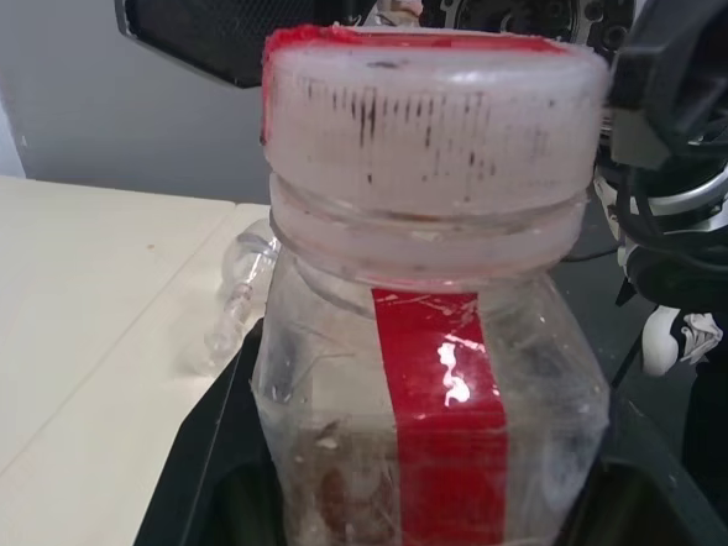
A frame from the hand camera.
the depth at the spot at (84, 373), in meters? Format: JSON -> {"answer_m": 0.377}
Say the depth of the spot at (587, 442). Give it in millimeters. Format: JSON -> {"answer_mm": 60}
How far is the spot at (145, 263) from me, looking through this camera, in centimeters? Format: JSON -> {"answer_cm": 52.1}
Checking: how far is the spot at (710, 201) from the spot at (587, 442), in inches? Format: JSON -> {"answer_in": 9.8}
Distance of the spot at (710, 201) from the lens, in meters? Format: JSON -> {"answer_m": 0.251}
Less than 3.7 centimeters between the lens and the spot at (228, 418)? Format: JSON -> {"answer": false}
